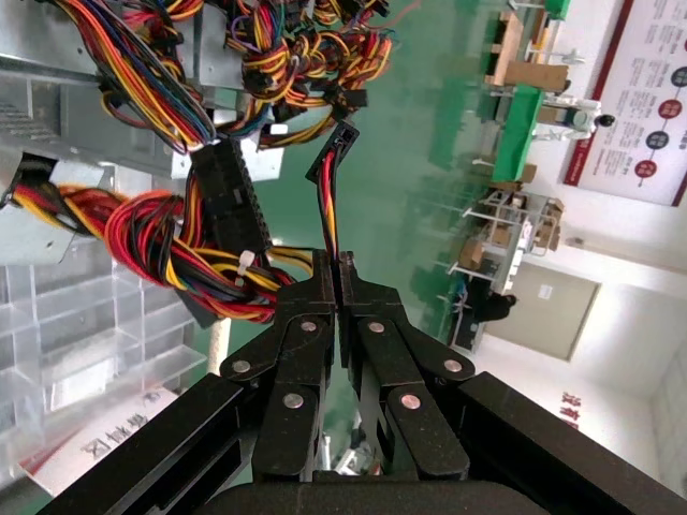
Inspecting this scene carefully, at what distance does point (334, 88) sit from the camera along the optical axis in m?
0.43

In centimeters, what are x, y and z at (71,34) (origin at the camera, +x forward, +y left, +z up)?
(25.3, 15.4, 12.7)

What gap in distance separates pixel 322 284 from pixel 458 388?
0.06 m

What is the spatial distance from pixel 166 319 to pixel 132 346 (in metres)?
0.06

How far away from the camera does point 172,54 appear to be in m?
0.34

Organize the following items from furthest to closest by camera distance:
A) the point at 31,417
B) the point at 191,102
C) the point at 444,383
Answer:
the point at 31,417 > the point at 191,102 > the point at 444,383

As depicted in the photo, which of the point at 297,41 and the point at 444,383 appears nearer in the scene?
the point at 444,383

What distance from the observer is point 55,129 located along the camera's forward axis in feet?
1.32

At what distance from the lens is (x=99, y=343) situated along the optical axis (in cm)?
50.5

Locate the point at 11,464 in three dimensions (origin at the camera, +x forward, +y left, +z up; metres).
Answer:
(0.436, 0.333, -0.207)

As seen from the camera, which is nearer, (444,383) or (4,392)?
(444,383)

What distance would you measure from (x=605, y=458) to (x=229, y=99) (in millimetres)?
469

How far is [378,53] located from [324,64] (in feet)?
0.16

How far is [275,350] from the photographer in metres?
0.11

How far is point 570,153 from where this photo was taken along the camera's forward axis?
6.74 metres

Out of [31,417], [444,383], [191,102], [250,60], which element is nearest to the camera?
[444,383]

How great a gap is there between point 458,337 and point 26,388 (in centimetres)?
706.4

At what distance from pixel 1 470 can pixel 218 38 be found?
45.9cm

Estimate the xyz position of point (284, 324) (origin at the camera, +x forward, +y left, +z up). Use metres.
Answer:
(0.120, 0.015, -0.017)

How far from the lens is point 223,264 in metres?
0.19

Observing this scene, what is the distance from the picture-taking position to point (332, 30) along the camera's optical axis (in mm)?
442

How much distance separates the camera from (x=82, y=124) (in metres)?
0.40

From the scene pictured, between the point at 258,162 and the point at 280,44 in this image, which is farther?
the point at 258,162
